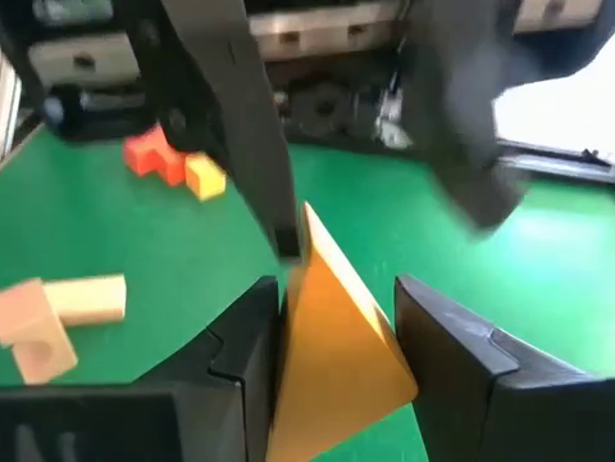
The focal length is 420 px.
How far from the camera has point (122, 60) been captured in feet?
0.395

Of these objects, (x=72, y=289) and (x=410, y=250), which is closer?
(x=72, y=289)

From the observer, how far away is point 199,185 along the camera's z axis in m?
0.393

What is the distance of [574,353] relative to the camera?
1.080ft

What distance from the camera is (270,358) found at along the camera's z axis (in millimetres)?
82

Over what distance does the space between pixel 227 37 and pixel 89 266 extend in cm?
29.0

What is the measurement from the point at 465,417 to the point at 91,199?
1.282 ft

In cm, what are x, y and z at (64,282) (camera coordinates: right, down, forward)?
(-17.4, 3.7, 29.8)

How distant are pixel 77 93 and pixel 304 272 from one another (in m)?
0.096

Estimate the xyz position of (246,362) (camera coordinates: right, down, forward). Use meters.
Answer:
(-0.009, 0.020, 0.063)

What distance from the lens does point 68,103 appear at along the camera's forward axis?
12.9 cm

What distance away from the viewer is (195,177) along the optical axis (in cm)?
39.2

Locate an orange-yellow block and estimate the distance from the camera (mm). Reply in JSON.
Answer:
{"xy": [328, 336], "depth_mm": 85}

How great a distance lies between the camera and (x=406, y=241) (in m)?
0.397

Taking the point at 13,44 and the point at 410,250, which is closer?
the point at 13,44

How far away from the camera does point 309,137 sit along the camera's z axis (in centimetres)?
48.7

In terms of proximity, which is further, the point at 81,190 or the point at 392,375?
the point at 81,190

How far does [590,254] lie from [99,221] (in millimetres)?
473
